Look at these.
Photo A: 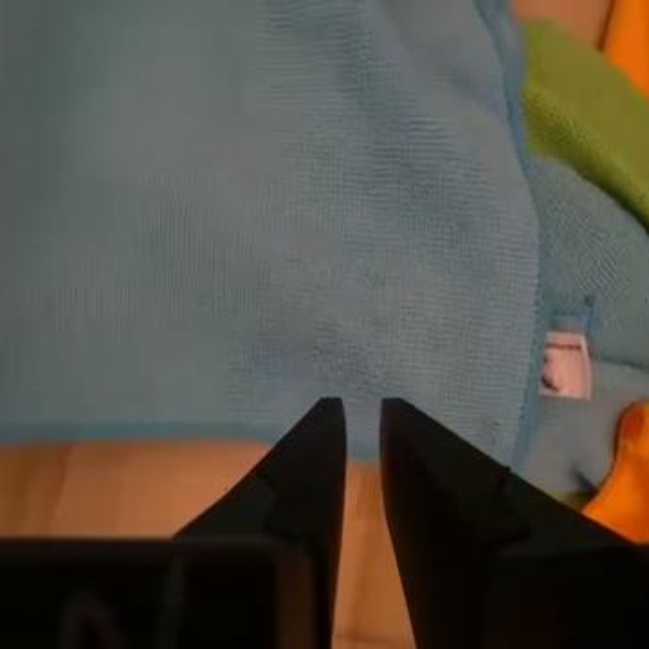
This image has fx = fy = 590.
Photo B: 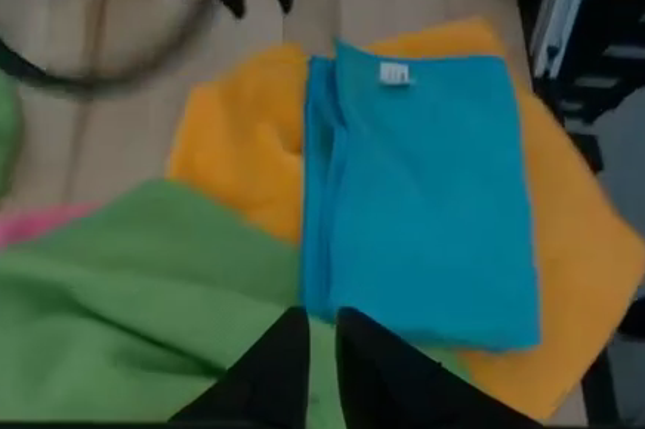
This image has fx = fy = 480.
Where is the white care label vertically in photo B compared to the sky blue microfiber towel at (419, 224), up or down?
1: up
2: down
1: up
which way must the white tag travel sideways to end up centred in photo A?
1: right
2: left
2: left
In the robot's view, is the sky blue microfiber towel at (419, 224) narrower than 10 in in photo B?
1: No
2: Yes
2: Yes
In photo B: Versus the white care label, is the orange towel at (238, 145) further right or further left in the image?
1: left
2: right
1: left
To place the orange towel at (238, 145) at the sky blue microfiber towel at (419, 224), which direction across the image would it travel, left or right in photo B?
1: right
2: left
1: right
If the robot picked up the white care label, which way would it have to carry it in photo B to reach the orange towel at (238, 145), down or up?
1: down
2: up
1: down
